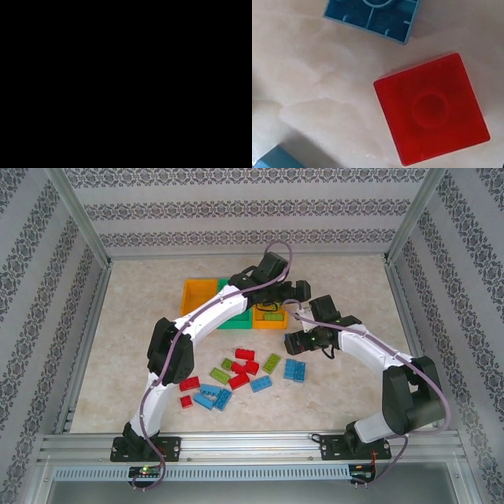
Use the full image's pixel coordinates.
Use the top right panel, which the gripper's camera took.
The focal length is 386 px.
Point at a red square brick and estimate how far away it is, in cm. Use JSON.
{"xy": [430, 107], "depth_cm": 13.6}
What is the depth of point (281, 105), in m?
0.168
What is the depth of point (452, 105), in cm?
13.4
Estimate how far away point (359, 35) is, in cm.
16.2
